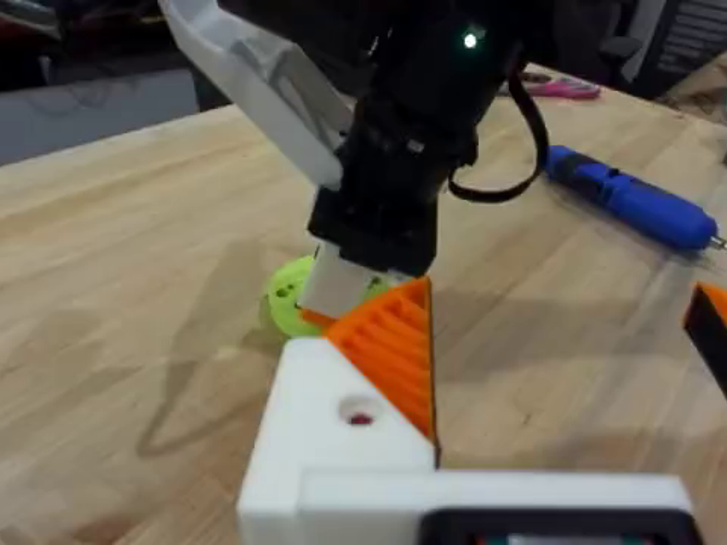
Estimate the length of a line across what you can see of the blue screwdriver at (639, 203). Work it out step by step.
Real size ~ 4.3 cm
Endpoints: (630, 225), (648, 185)
Apparent size = sqrt((648 - 630)**2 + (225 - 185)**2) = 44 px
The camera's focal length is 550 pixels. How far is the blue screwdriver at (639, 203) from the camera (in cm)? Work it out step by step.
Depth = focal length * real size / apparent size = 550 * 4.3 / 44 = 53.8 cm
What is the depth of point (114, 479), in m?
0.292
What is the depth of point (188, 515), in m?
0.282
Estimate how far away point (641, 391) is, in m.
0.391
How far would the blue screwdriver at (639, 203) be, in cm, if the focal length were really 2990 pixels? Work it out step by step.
Depth = focal length * real size / apparent size = 2990 * 4.3 / 44 = 292.2 cm
